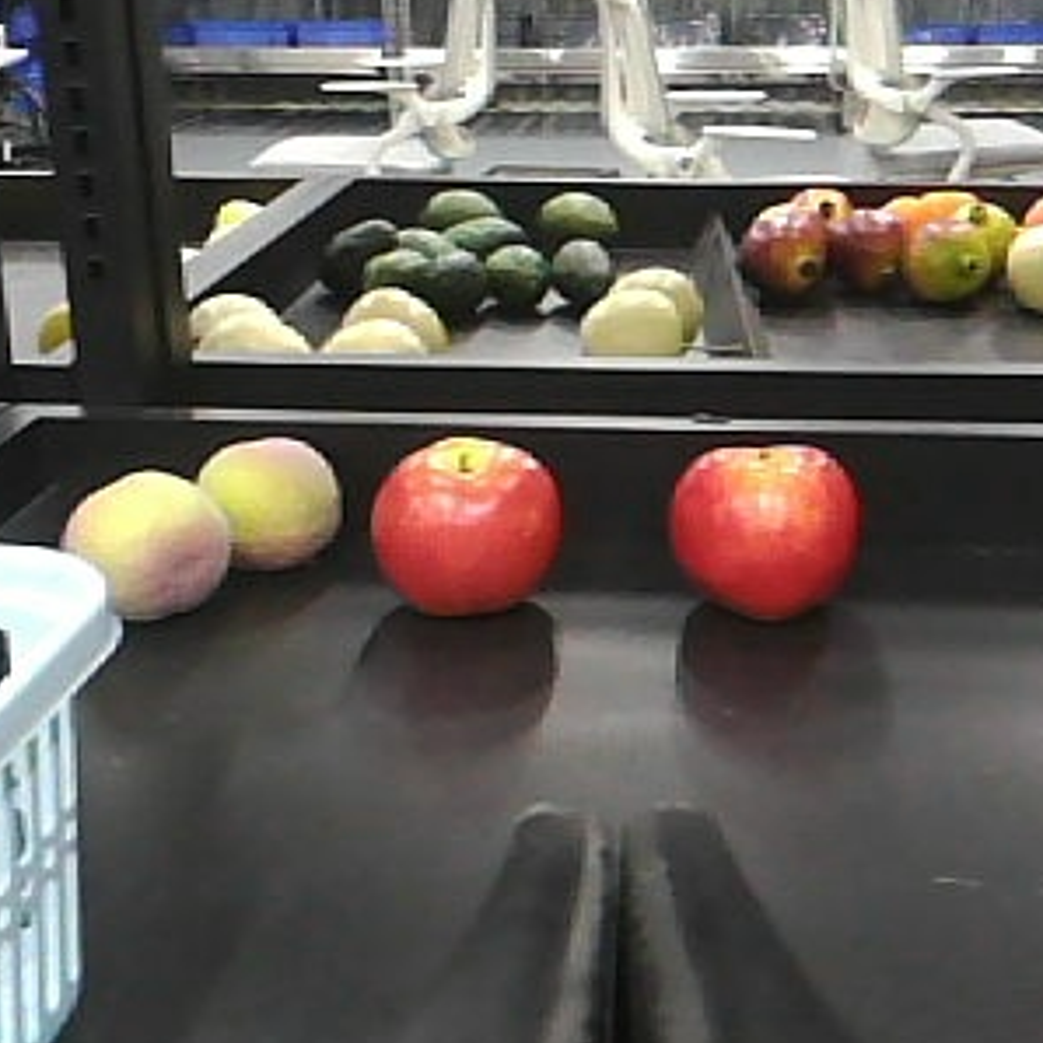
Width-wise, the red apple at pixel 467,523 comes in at 4 inches.
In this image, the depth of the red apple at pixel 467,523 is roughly 34 inches.
